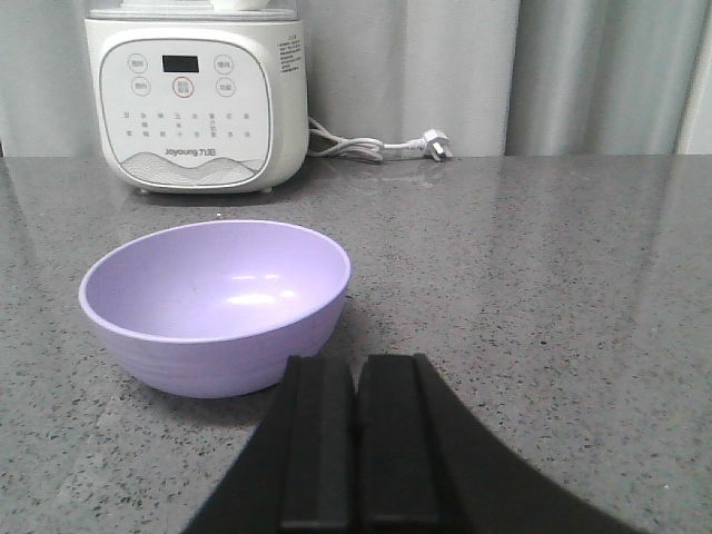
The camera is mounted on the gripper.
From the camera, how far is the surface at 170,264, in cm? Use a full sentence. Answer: Along the camera's viewing axis, the surface at 170,264 is 32.5 cm out.
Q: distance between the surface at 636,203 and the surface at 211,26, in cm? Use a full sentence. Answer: The vector from the surface at 636,203 to the surface at 211,26 has a length of 43.6 cm.
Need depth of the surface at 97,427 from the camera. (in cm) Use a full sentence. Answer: The distance from the camera to the surface at 97,427 is 26.3 cm.
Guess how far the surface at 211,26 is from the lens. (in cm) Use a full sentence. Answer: The camera sees the surface at 211,26 at a depth of 47.2 cm.
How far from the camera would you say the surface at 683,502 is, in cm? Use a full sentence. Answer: The z-distance from the camera to the surface at 683,502 is 22.7 cm.
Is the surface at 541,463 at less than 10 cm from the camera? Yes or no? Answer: no
